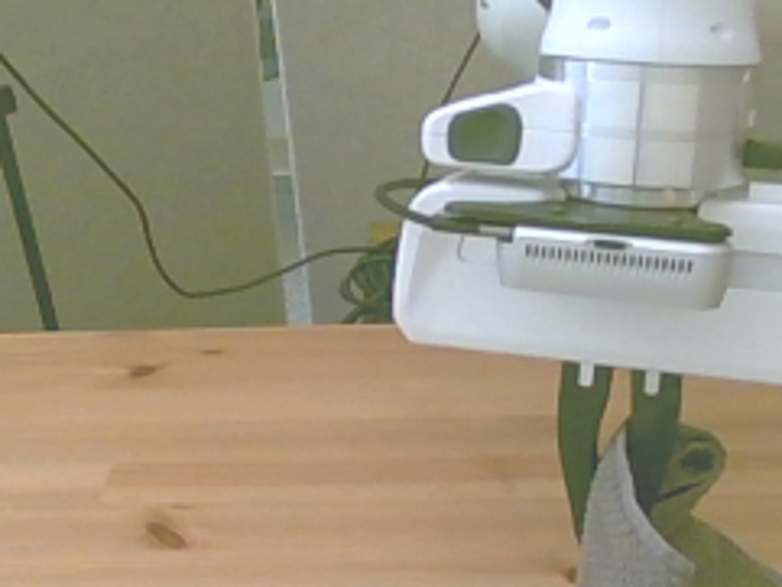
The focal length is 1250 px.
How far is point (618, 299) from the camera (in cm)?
52.2
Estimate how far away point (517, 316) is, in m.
0.535
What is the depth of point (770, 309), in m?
0.506
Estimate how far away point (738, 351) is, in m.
0.514
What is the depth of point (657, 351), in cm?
52.4
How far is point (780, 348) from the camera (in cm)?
50.9
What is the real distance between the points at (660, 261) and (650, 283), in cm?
1.0
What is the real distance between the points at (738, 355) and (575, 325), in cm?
6.8
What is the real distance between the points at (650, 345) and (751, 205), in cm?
6.9
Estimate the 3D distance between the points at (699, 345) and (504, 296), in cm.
8.4
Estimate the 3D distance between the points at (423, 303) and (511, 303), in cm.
3.9
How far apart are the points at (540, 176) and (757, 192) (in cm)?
8.6
